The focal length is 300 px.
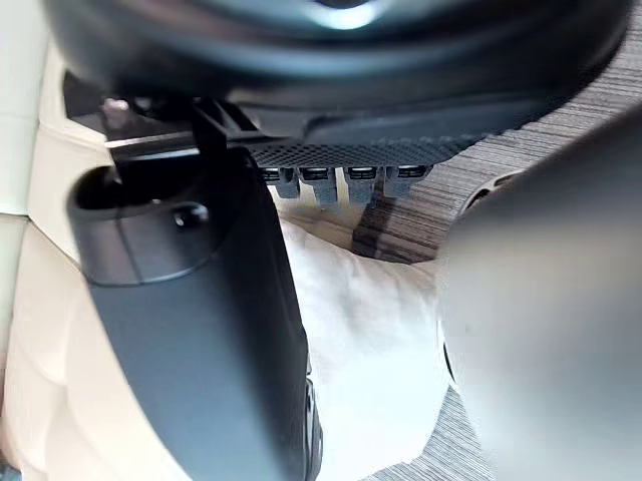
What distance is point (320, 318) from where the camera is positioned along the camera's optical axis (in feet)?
1.041

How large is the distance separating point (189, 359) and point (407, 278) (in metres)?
0.382

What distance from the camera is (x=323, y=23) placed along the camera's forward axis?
0.038 m

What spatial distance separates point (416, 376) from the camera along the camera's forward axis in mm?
390

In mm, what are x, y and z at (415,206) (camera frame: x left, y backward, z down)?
(-172, -591, -75)

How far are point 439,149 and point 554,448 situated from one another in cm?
6.4

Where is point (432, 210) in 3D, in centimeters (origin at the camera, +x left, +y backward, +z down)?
(-20.1, -57.7, -6.6)

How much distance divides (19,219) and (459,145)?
38.72 inches

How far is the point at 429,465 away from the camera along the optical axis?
552mm

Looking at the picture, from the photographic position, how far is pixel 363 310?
34.1 centimetres

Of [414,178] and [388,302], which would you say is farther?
[388,302]

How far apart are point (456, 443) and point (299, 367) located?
2.005 ft

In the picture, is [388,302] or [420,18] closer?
[420,18]

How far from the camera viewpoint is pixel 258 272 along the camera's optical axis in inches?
2.17

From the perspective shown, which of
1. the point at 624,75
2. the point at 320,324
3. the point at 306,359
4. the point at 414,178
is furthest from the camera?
the point at 624,75

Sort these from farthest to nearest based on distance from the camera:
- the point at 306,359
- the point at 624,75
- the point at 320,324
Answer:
1. the point at 624,75
2. the point at 320,324
3. the point at 306,359

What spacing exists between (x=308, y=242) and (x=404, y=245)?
0.308 metres

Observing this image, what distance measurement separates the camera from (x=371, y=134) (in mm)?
57

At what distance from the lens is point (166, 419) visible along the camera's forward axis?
0.173ft

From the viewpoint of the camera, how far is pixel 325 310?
0.321m

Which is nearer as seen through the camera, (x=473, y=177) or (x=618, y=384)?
(x=618, y=384)

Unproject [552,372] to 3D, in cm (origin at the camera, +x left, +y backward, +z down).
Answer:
(-3.8, -5.1, 2.2)

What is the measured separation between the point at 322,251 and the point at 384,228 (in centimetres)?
30.4
